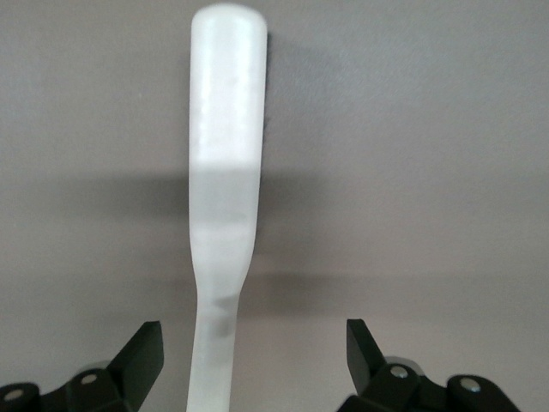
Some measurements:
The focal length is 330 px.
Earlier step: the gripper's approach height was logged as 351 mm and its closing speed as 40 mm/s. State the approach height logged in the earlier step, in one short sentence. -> The logged approach height was 351 mm.
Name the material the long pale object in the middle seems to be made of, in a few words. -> Smooth white plastic
the depth at the spot at column 19, row 164 in centimeters? Tell me briefly. -> It's 22.4 cm away.
What's the range from the camera to the spot at column 128, row 234 in centimeters? Tell me briefly. -> About 23.3 cm from the camera.
Is the distance from the camera to the spot at column 477, row 153 smaller than the distance from the camera to the brush handle seen at column 223, row 172? Write 1 for yes and 0 for no. -> 0
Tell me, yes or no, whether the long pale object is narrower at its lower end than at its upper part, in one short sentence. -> Yes, it narrows towards its lower end.
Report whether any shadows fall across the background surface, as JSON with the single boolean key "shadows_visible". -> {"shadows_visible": true}
